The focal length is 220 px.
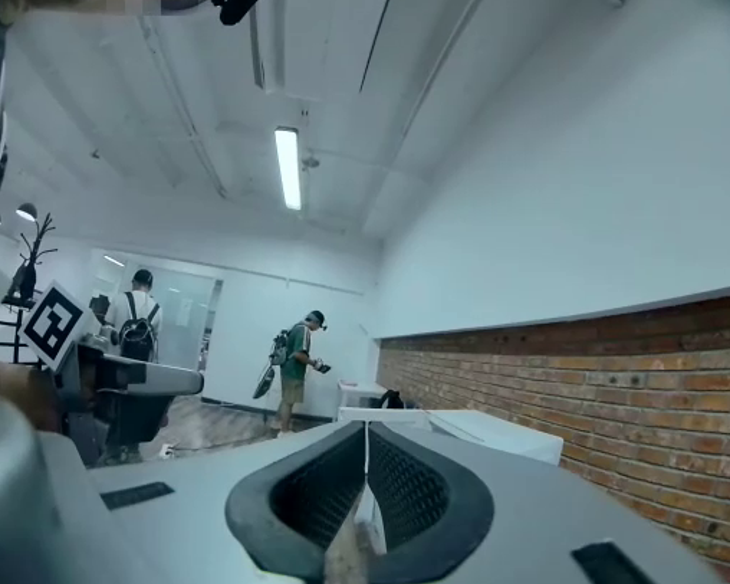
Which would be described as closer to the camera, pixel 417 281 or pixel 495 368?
pixel 495 368

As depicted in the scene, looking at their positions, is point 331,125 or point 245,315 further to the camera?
point 245,315

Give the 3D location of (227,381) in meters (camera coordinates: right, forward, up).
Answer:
(-2.081, 2.803, -1.307)

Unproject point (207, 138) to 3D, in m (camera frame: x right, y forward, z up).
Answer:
(-2.042, 2.207, 2.029)

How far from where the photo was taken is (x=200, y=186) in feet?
10.74

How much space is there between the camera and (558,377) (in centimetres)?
69.0

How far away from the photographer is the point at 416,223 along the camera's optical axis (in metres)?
2.40

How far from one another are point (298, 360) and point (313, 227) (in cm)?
226.2

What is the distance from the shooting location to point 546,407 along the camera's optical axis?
2.274ft

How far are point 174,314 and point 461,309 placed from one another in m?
3.99

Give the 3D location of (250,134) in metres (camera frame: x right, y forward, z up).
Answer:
(-1.370, 2.182, 1.909)

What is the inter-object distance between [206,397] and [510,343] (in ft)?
12.62

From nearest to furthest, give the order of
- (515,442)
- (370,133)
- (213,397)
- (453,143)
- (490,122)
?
(515,442), (490,122), (453,143), (370,133), (213,397)

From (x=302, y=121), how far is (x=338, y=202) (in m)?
1.28

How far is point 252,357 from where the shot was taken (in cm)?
297.3

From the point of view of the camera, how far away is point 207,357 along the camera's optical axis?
2819 millimetres

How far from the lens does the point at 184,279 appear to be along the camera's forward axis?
9.853 ft

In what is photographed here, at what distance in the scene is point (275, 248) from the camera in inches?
133.79

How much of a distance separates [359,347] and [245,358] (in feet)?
5.82

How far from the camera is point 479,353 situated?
48.57 inches

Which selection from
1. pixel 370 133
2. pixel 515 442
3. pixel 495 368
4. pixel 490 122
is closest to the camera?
pixel 515 442

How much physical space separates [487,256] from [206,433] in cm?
308.5
